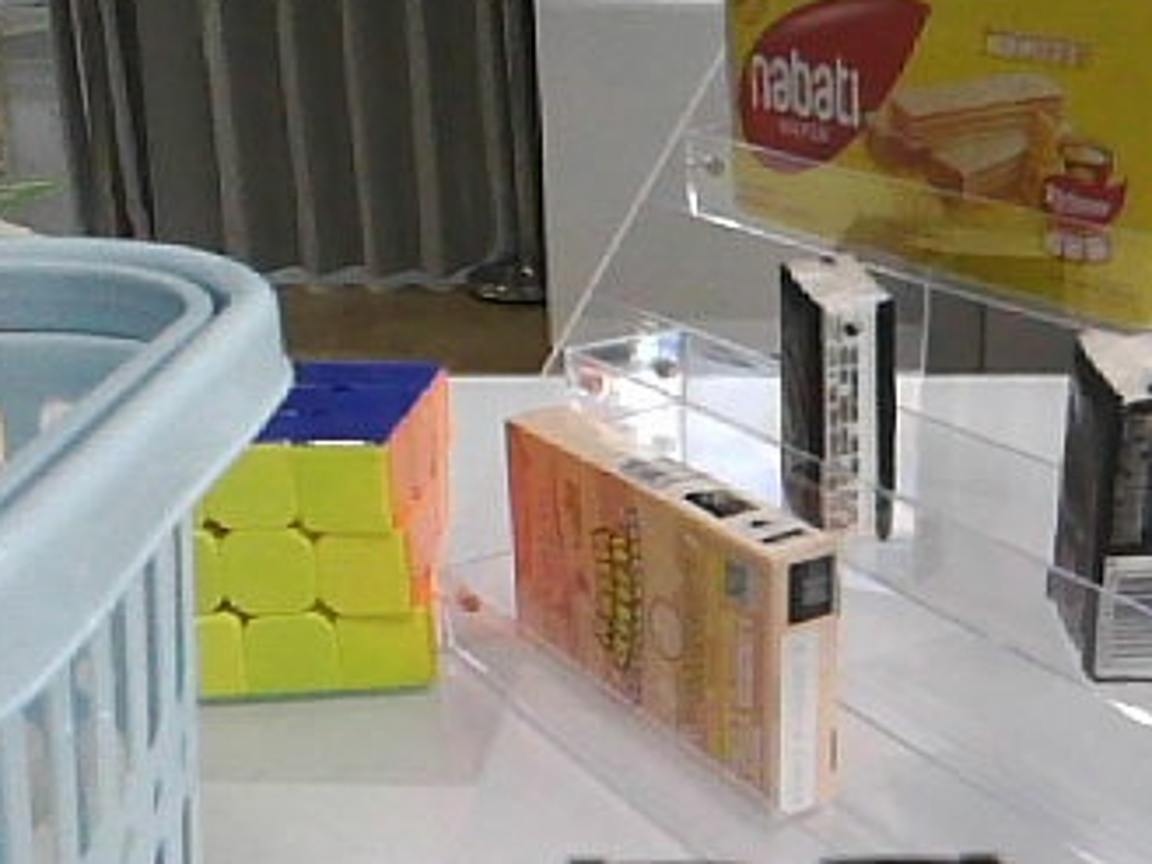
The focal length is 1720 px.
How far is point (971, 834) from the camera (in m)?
0.503
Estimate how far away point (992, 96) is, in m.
0.486
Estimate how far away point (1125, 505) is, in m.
0.403
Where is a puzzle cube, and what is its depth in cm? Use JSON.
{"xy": [323, 526], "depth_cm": 55.3}
